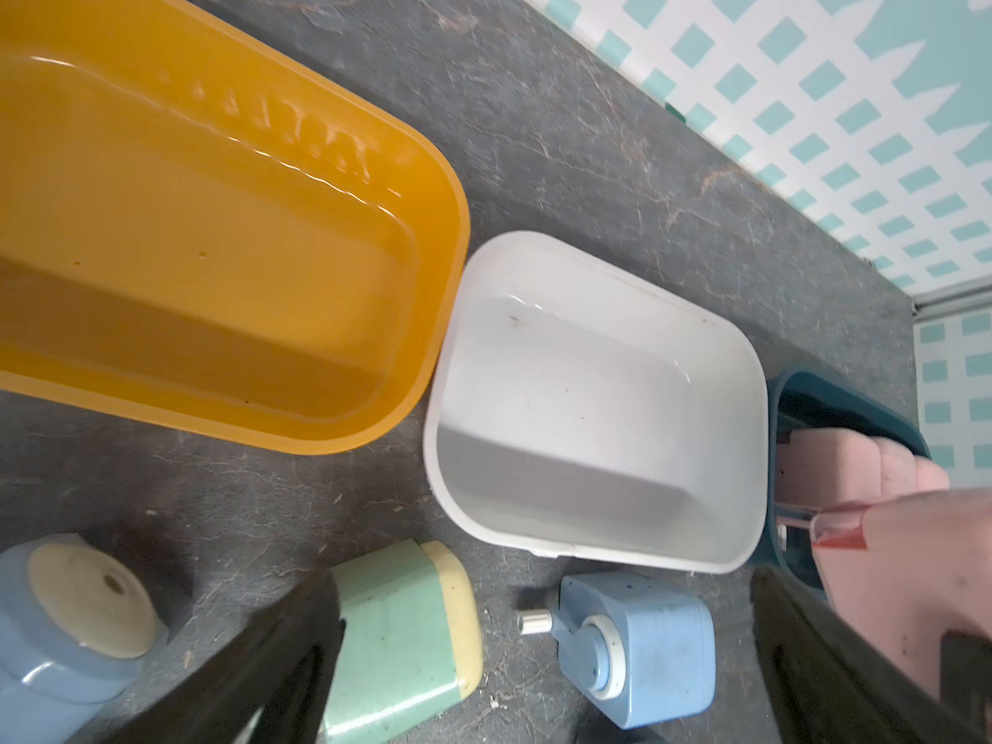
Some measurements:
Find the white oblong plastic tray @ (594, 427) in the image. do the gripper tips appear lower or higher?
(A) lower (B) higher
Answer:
(A) lower
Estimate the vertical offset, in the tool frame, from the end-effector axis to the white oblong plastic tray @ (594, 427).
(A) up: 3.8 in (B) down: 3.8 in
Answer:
(B) down: 3.8 in
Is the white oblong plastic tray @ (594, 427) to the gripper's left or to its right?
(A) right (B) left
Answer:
(A) right
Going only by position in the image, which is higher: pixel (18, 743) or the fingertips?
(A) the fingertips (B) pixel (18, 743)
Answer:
(A) the fingertips
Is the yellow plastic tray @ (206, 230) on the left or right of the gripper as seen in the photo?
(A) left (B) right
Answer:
(A) left
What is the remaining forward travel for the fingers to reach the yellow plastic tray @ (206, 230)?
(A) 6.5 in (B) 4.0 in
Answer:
(A) 6.5 in
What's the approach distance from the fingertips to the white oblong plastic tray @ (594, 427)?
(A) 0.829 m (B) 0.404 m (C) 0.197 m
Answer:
(C) 0.197 m
